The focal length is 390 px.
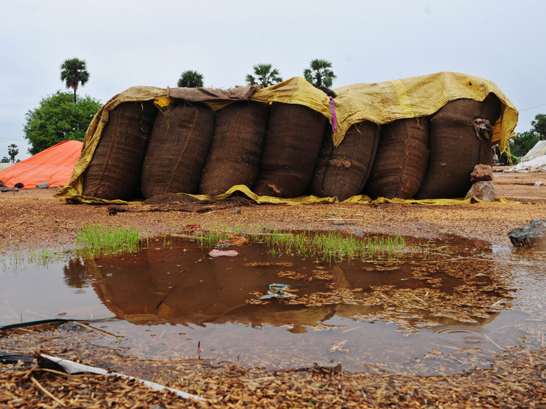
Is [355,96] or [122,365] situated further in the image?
[355,96]

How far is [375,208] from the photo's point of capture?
6020mm

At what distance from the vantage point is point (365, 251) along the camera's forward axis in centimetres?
322

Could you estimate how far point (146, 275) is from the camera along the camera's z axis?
2.44m

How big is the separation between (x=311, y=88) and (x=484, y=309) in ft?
17.3

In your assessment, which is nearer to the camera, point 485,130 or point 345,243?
point 345,243

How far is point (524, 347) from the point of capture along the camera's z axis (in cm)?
146

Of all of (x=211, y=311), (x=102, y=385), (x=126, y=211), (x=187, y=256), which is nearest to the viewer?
(x=102, y=385)

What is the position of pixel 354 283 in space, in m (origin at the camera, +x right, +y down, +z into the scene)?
(0.49, 0.48, 2.32)

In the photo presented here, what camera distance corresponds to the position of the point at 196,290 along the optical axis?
2168 millimetres

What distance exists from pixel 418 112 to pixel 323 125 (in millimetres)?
1714

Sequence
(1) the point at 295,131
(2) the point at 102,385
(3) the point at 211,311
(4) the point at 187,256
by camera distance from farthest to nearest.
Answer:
(1) the point at 295,131 > (4) the point at 187,256 > (3) the point at 211,311 > (2) the point at 102,385

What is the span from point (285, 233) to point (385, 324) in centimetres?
236

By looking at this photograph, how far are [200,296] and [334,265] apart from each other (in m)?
1.07

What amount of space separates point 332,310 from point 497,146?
24.9 feet

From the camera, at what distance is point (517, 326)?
65.2 inches

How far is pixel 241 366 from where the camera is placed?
1.32 meters

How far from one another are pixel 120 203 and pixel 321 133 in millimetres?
3598

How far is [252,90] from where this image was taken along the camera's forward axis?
21.2 ft

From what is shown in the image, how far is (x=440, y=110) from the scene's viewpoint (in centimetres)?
684

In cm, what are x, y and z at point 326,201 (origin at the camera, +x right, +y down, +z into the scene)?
(91, -5, 666)

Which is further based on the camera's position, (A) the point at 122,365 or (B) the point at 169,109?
(B) the point at 169,109

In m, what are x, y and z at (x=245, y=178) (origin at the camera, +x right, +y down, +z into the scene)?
(-0.47, -0.44, 6.56)
